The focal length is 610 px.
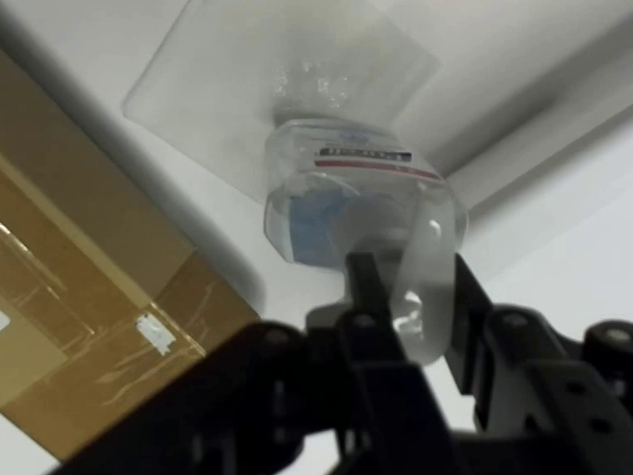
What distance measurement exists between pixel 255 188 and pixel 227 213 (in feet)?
0.075

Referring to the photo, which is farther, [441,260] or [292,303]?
[292,303]

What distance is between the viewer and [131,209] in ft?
1.008

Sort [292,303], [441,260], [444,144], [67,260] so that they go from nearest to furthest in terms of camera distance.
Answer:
1. [441,260]
2. [67,260]
3. [444,144]
4. [292,303]

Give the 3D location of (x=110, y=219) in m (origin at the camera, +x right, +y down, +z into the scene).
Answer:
(-0.102, -0.009, 0.297)

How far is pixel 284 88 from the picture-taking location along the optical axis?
1.081 feet

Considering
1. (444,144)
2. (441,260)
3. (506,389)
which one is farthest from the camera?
(444,144)

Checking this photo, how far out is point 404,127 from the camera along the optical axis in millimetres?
344

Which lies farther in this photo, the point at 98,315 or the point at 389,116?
the point at 389,116

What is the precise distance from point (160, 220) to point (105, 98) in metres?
0.073

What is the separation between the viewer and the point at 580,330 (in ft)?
1.346

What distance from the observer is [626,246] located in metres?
0.388

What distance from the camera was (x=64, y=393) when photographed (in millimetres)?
329

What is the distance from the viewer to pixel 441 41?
328mm

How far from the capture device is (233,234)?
1.181 ft

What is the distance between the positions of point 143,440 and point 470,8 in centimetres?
29.6

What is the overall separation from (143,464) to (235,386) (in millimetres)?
22

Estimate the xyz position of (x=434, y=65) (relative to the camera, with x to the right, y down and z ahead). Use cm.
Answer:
(6.3, -9.3, 33.2)

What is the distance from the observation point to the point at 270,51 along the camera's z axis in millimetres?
321

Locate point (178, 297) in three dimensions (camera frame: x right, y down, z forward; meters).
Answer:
(-0.071, 0.031, 0.313)

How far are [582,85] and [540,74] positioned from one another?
0.025 m

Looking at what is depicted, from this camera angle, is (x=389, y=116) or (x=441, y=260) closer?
(x=441, y=260)

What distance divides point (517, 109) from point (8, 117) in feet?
0.865
